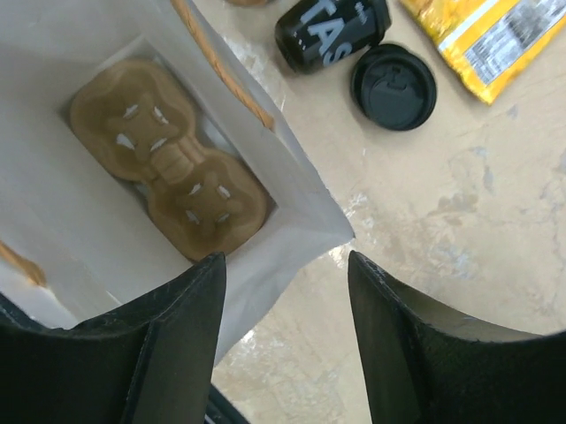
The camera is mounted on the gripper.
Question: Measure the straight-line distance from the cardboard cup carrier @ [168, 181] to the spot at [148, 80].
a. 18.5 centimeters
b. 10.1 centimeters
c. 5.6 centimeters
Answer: b

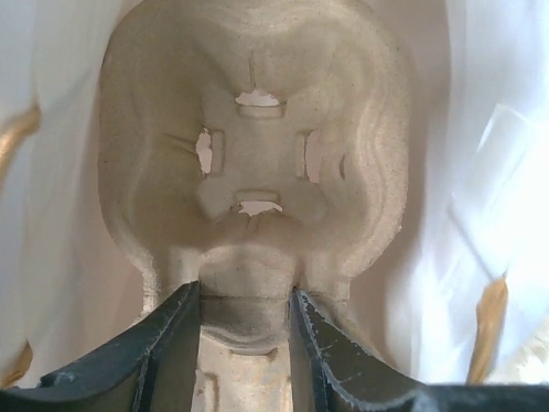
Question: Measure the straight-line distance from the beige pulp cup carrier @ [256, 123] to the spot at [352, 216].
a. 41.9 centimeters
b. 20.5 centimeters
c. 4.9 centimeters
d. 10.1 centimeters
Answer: c

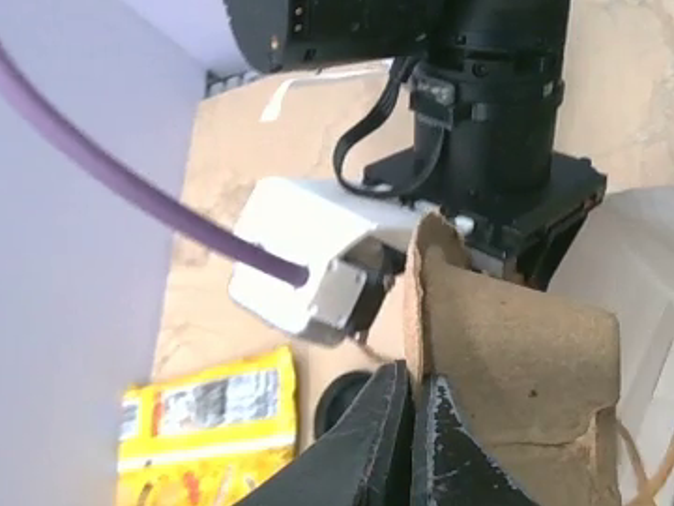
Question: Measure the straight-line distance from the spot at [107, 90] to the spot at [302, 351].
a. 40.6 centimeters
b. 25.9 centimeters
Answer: a

